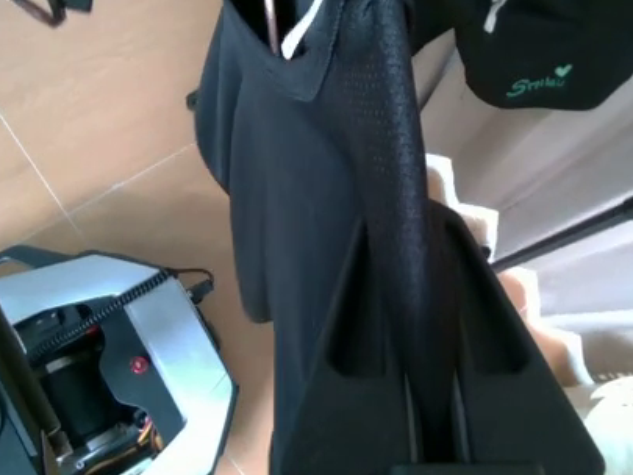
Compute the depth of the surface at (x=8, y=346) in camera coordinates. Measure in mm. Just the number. 429
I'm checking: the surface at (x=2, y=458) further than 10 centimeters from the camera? Yes.
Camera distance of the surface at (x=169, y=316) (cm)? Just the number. 91
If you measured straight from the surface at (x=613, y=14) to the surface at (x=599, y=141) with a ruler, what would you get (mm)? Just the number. 368
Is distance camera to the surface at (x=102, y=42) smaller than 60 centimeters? No.
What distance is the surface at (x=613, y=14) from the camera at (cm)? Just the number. 50
